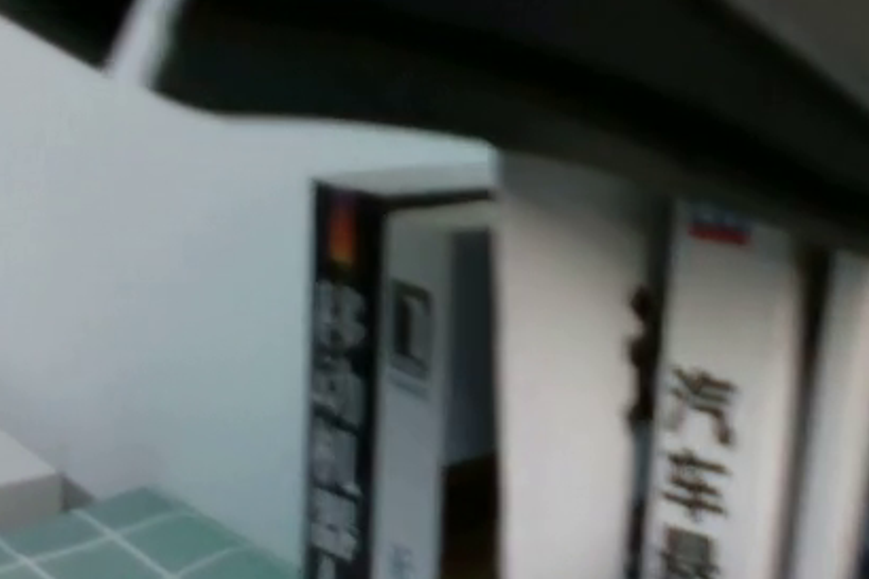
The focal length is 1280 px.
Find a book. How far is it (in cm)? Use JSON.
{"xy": [732, 346], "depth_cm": 13.2}
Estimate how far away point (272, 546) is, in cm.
57.6
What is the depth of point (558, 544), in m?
0.142
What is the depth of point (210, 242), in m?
0.568
